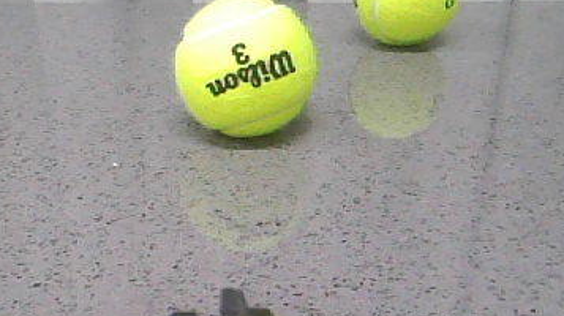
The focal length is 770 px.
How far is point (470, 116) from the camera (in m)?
0.411
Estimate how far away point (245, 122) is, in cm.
37.2
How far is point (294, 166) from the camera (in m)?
0.361
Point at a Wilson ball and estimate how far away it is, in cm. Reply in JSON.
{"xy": [247, 65], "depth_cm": 35.7}
